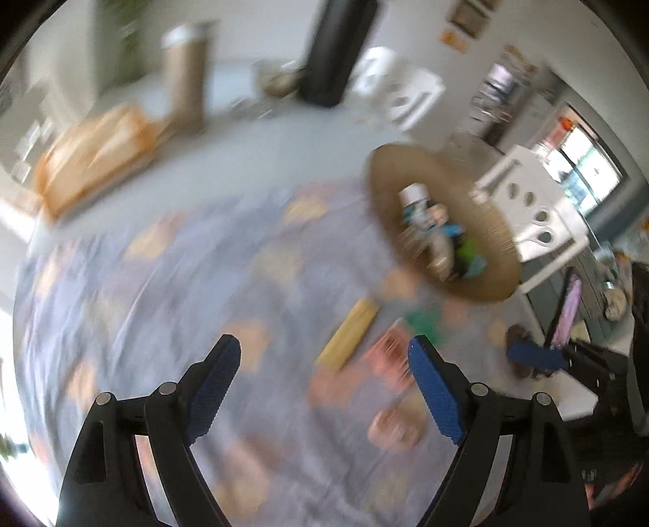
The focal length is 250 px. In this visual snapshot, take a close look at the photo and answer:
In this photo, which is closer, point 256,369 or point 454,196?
point 256,369

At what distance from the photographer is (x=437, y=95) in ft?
1.714

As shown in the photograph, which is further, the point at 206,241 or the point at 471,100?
the point at 471,100

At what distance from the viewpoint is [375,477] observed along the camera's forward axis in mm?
172

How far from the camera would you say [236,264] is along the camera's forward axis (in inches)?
9.55

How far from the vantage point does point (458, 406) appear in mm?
62

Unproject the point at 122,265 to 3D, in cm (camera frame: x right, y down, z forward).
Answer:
(-20.9, -0.5, 20.0)

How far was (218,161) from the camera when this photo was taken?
31.0 cm

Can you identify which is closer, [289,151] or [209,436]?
[209,436]

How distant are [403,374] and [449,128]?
68.89 inches

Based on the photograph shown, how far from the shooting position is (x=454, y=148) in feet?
8.821

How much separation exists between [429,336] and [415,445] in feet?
0.400

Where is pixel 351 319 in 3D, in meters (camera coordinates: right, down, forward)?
(0.029, 0.047, 0.238)

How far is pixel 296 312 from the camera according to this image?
23.7cm

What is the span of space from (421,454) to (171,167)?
47.0 cm

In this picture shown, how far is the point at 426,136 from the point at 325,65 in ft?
4.170

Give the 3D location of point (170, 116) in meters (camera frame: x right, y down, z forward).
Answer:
(-0.242, -0.246, 0.289)

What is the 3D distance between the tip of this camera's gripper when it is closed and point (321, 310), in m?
0.115

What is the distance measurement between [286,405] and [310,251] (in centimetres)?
16.3

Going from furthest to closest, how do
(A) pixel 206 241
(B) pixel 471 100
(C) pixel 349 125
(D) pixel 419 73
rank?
(B) pixel 471 100
(D) pixel 419 73
(C) pixel 349 125
(A) pixel 206 241

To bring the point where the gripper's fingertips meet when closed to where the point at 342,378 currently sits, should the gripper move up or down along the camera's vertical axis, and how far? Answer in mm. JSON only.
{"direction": "down", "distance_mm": 66}

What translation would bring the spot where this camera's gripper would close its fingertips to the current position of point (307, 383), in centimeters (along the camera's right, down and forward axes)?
(-1.2, 6.6, 7.6)

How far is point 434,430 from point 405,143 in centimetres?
38.7

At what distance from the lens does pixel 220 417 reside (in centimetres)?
16.9

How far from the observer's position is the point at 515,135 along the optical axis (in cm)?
320.8

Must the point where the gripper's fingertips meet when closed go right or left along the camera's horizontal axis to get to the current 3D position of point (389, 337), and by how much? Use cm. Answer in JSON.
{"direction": "right", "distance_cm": 6.6}

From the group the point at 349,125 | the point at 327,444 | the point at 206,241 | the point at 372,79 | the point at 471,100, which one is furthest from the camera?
the point at 471,100
